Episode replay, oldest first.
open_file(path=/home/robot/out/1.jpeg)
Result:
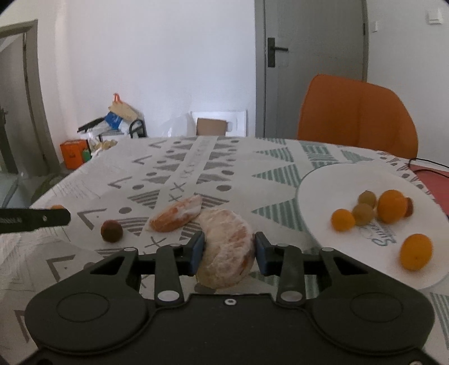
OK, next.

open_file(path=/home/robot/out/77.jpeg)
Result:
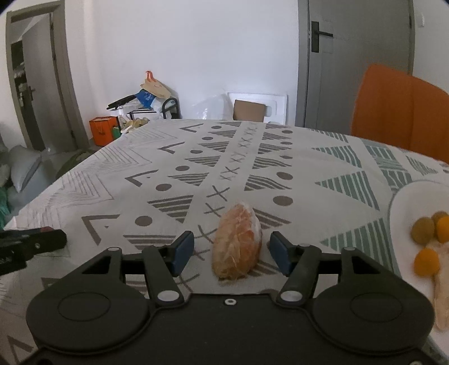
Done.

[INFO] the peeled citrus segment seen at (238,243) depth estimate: 5.4 inches.
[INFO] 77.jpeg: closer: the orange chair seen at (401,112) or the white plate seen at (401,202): The white plate.
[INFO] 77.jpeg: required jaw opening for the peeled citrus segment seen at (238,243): 1.3 inches.
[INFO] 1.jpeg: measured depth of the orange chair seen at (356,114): 24.3 inches.
